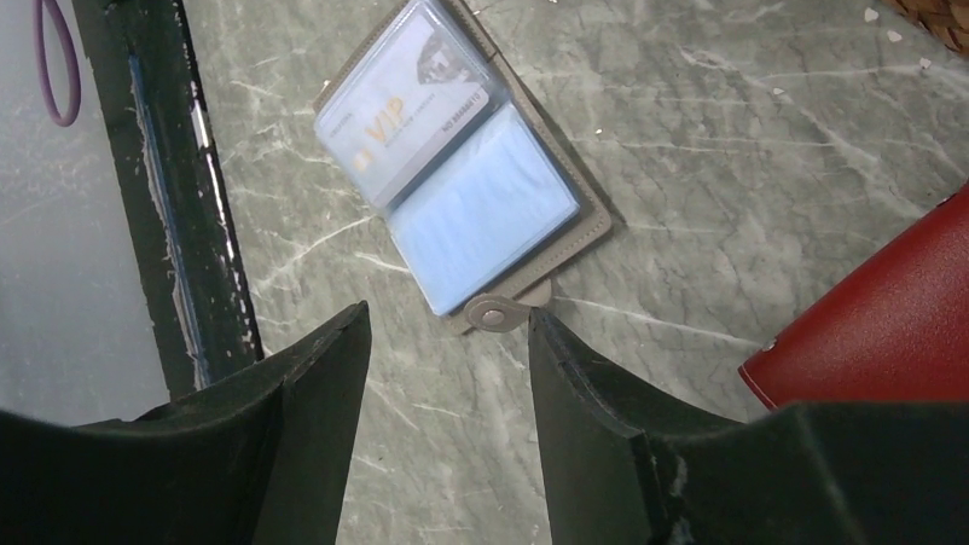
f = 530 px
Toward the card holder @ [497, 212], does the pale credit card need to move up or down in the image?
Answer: down
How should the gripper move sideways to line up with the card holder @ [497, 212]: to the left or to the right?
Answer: right
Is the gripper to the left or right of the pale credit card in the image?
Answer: right
